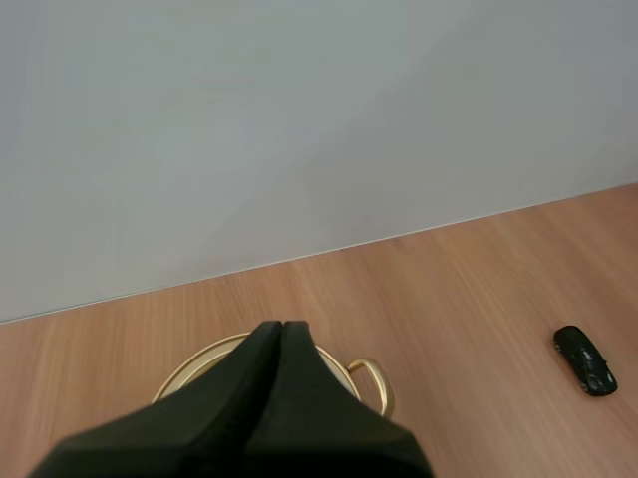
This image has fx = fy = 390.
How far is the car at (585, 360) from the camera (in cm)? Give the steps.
Real size ≈ 2.9 cm
Opposite edges: (572, 370), (598, 352)
Size in the image = √((598 − 572)² + (370 − 352)²) = 32 px
Distance = focal length × real size ÷ size in the image = 390 × 2.9 ÷ 32 = 35.3 cm
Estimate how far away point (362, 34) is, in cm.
28.9
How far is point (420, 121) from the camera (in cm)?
36.5
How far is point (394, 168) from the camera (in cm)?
40.1
